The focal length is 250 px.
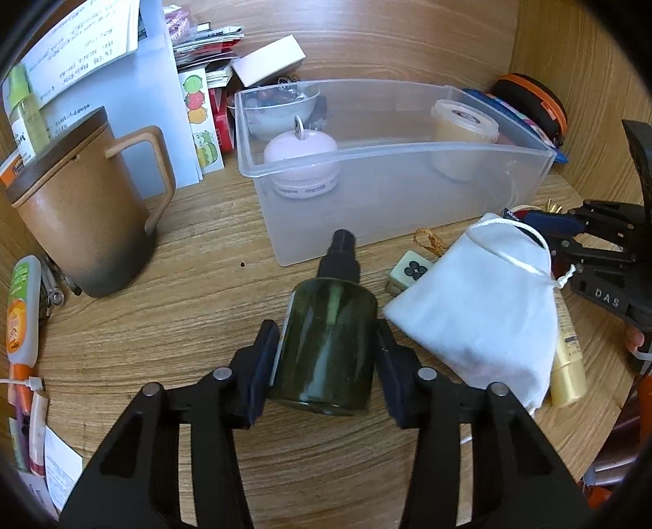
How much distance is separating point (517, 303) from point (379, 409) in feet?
0.26

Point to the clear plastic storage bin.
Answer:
(407, 195)

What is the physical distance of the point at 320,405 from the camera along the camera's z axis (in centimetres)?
7.4

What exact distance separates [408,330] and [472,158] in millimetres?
112

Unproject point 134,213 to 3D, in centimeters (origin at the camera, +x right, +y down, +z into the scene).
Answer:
(-12.9, -3.4, 13.0)

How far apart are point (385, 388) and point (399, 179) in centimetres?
10.1

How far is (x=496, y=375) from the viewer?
3.03 inches

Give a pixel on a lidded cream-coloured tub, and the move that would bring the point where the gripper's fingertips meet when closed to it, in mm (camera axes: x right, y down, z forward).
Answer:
(462, 134), offset (116, -145, 39)

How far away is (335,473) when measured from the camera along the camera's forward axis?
0.279ft

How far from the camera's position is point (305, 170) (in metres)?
0.10

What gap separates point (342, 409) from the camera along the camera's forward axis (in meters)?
0.08

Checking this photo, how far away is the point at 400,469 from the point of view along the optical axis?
85 millimetres

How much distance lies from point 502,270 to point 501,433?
71 millimetres

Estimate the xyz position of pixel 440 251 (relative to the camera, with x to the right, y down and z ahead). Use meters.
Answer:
(0.066, -0.007, 0.134)

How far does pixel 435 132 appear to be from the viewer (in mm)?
194

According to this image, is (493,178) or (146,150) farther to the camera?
(146,150)

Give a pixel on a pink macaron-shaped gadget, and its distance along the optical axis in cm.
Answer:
(299, 144), 16.8 cm

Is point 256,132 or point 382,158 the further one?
point 256,132

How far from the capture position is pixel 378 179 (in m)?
0.12

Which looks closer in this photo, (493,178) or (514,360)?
(514,360)
